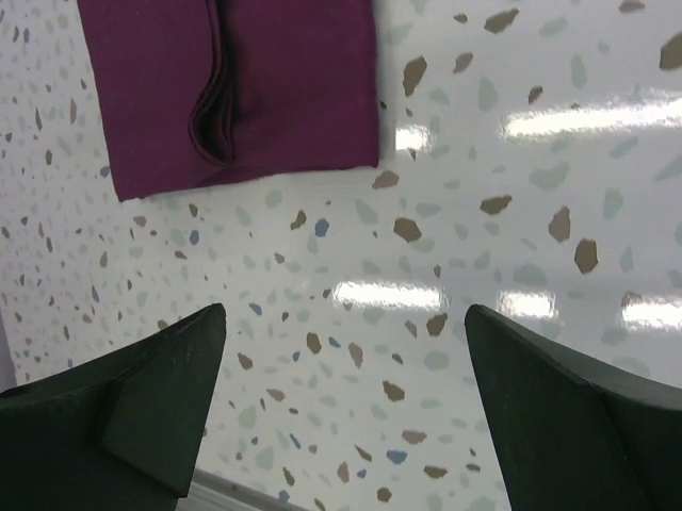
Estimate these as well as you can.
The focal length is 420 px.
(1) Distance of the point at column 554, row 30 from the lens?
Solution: 229 mm
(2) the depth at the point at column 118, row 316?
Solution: 487 mm
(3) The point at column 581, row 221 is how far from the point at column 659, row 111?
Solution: 66 mm
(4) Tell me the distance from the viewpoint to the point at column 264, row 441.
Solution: 405 mm
